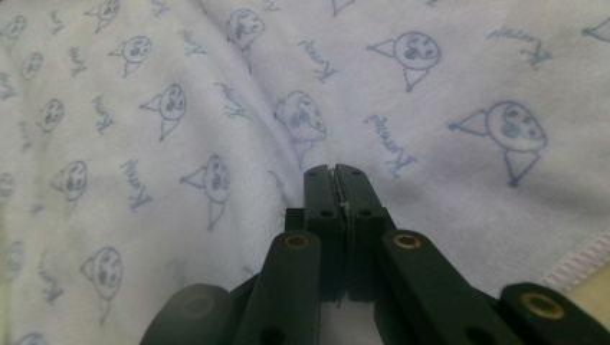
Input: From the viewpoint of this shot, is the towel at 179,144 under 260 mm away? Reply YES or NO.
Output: YES
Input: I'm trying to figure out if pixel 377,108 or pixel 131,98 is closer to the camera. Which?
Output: pixel 377,108
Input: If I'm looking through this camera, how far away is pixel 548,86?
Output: 97 mm
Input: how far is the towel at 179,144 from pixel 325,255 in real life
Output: 88 mm
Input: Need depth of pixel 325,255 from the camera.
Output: 80 mm
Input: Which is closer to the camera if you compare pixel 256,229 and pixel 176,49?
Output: pixel 256,229
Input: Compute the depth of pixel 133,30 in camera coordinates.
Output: 177 mm
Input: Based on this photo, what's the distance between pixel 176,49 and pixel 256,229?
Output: 115 mm
